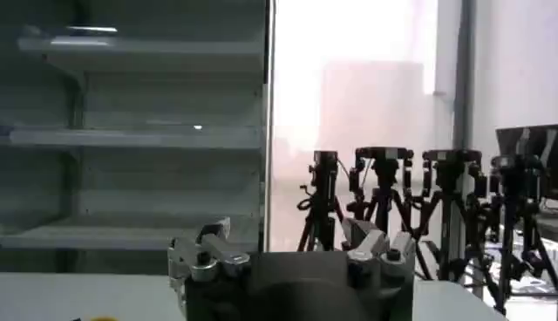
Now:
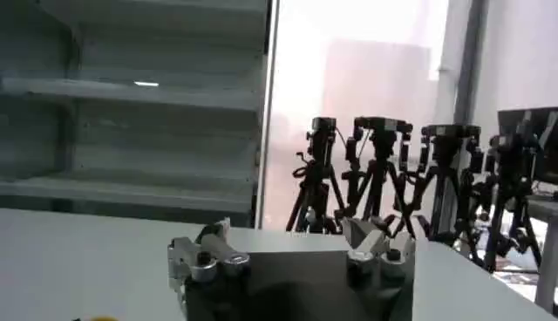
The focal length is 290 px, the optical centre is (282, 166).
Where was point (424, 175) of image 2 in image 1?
[429, 200]
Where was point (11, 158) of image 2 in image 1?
[17, 209]
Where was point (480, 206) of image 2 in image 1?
[489, 228]
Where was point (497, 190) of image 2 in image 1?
[504, 210]
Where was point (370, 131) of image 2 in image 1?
[372, 160]
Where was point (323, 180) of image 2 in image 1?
[328, 214]
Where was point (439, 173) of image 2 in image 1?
[444, 198]
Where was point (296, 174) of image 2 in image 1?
[300, 206]
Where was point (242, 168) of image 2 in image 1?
[246, 204]
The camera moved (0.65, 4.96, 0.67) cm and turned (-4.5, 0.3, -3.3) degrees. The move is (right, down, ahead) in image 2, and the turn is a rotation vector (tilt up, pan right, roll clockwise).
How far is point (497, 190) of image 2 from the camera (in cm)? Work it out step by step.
Same point in image 1: (504, 210)
Lens distortion: small
Corrected for the turn = (504, 210) rotated by (4.5, -0.3, 3.3) degrees = (497, 199)
Disparity in y = 199 - 190 = 9 px, too small to triangulate
Estimated depth ≈ 121.3 cm
